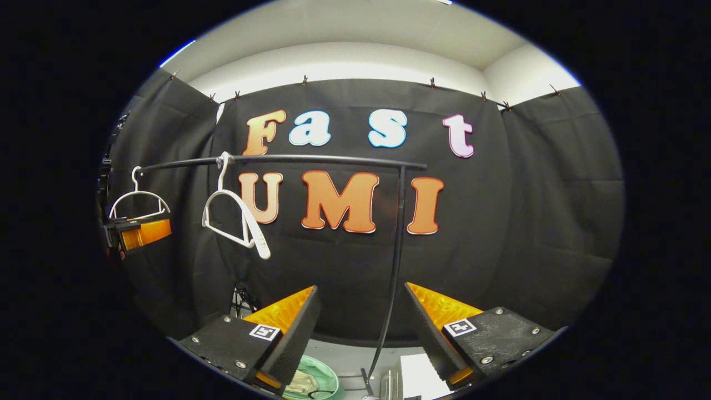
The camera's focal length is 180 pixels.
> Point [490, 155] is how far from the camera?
804 mm
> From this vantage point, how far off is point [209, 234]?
850 mm
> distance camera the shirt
no shirt in this image
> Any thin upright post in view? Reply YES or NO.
YES
